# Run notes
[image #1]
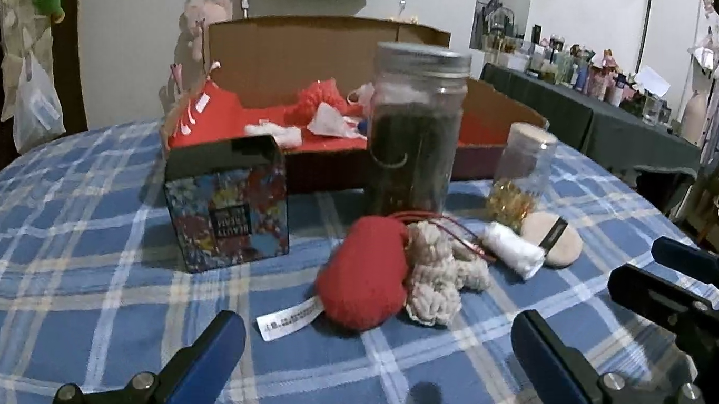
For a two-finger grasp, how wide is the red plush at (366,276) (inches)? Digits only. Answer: 1.8
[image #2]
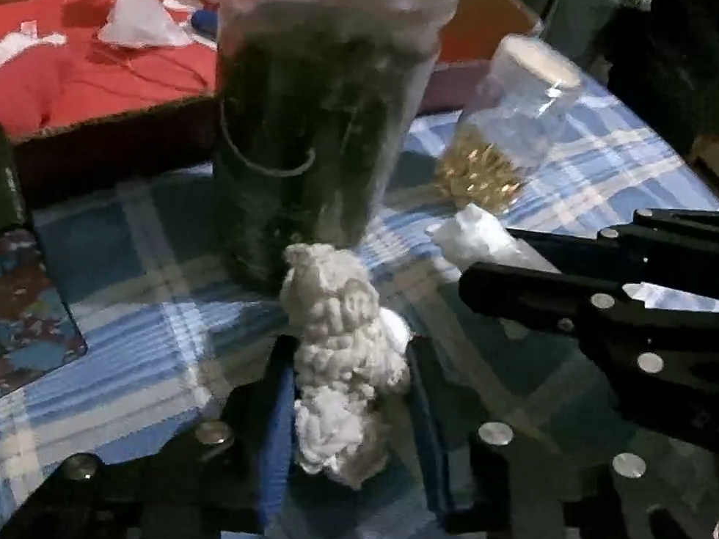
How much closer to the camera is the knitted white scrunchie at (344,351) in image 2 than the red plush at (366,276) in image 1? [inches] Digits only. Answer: 1.9
